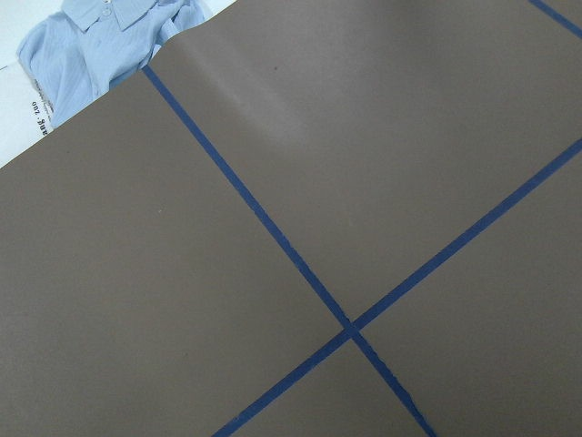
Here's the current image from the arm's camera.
Depth estimate for point (133, 173), please. (in mm) Return JSON.
=> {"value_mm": 486}
What's the depth to point (278, 179) in mm? Return JSON.
=> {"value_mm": 462}
What's the z-distance of point (72, 143) from the camera in mm? Return JSON.
=> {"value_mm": 508}
depth check: point (281, 36) vs point (306, 278), which is farther
Return JSON.
=> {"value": "point (281, 36)"}
How far does point (72, 143) sit from point (29, 405) in mm? Return JSON.
=> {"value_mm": 292}
Point (330, 242) is how far from point (281, 36) in mm? Return JSON.
=> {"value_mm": 264}
Along the viewing direction, how far away is point (330, 242) in mm? Return JSON.
=> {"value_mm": 435}
